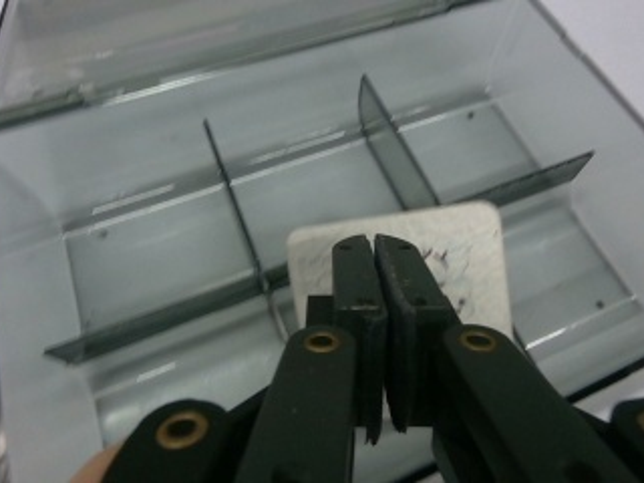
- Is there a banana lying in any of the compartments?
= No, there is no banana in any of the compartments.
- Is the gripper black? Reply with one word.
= Yes
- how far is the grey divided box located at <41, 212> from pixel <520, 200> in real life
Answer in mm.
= 165
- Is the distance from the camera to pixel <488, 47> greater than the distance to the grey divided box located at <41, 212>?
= yes
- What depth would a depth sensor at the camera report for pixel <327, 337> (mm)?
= 69
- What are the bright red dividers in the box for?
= The dividers are grey, not red.
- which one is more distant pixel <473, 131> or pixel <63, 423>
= pixel <473, 131>
